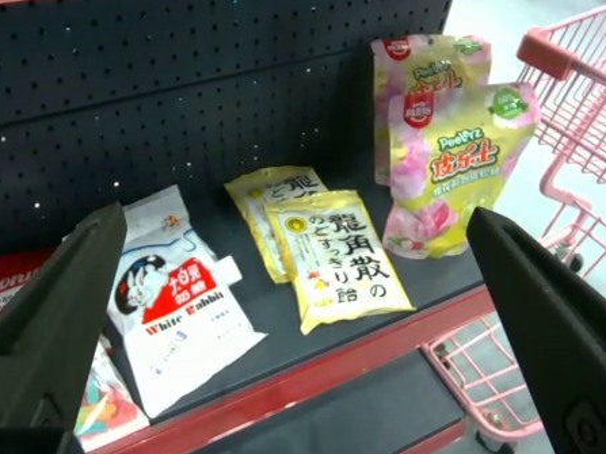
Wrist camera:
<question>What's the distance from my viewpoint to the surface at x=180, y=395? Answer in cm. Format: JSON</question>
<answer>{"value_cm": 41.9}</answer>
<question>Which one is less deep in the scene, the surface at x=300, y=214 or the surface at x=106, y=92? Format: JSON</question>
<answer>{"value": "surface at x=106, y=92"}</answer>
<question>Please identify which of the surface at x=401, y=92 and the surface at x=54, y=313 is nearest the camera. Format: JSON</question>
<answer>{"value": "surface at x=54, y=313"}</answer>
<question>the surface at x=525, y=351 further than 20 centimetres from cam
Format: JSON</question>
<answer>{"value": false}</answer>
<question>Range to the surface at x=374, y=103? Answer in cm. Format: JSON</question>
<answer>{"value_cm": 60.5}</answer>
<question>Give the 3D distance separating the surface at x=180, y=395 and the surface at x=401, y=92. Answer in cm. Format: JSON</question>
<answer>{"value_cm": 45.8}</answer>
